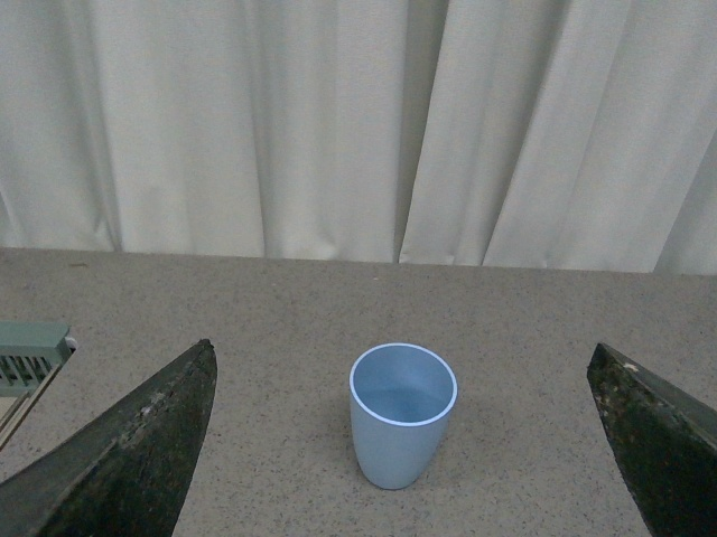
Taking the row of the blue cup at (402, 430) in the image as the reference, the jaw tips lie above it.
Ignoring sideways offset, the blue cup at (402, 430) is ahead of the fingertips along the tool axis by 0.129 metres.
